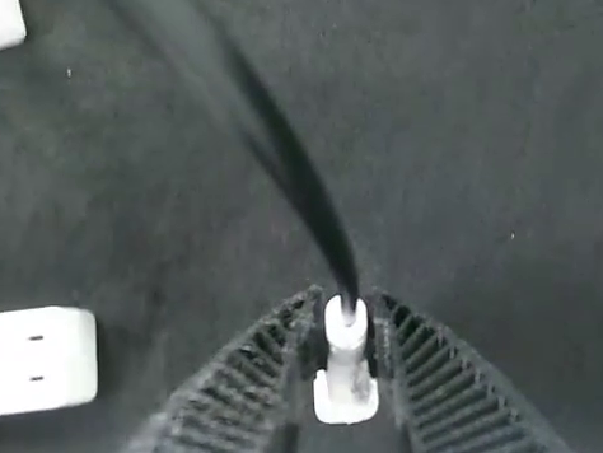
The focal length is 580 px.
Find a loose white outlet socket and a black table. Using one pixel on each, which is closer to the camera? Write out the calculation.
Loose white outlet socket: pixel (34, 362), depth ≈ 17.0 cm
Black table: pixel (594, 124), depth ≈ 20.7 cm
Comparison: 17.0 < 20.7
Answer: loose white outlet socket
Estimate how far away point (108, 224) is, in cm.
19.8
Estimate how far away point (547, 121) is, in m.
0.207
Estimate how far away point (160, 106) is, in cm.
20.8
